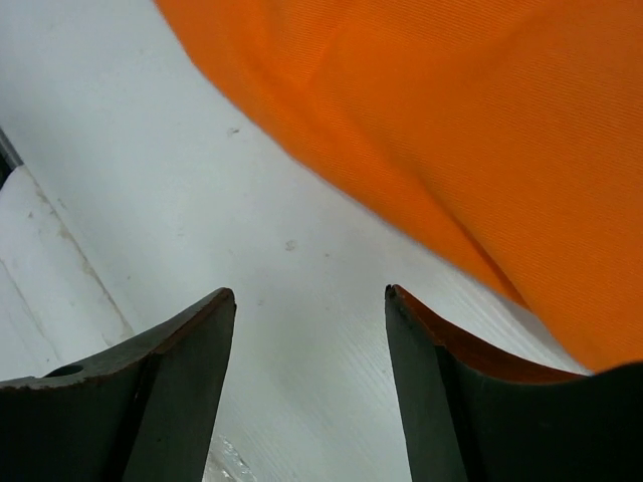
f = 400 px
[request] Along the optical axis, what's the offset from the point at (477, 443) to the point at (338, 293) in inches? Reply in plain English.
[reply] Approximately 7.4 in.
[request] Would you say the point at (458, 464) or the point at (515, 260) is farther from the camera? Reply in plain English.
[reply] The farther one is the point at (515, 260).
[request] What's the camera's distance to the point at (537, 234) in inches? Reply in plain English.
[reply] Around 6.6 in.
[request] How distant is the point at (338, 293) from the point at (537, 234) in inches? Reply in plain English.
[reply] They're about 4.8 in apart.
[request] How far from the point at (477, 443) is the point at (458, 464) in inches? Reply in plain English.
[reply] ~0.5 in
[request] The point at (506, 139): more than 5 in from the lens or not? Return a boolean.
[reply] True
[request] camera to the point at (184, 345) distance pls
Answer in inches. Reply in plain English.
[reply] Maybe 3.8 in.
